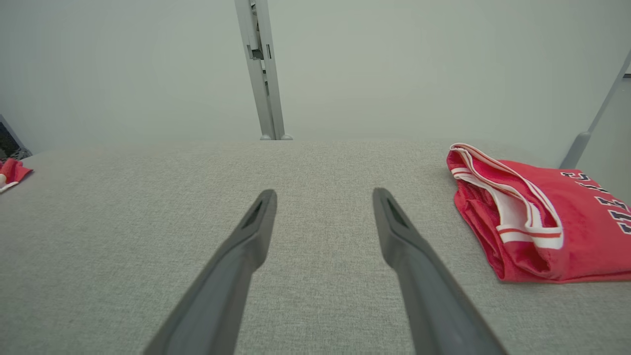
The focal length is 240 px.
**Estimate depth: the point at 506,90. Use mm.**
661 millimetres

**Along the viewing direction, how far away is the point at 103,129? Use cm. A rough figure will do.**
83 centimetres

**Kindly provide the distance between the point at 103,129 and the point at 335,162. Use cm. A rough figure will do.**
92 centimetres

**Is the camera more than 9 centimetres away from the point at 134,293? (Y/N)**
Y

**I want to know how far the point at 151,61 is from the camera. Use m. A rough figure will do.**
0.69 metres

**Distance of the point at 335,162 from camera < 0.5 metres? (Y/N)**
Y

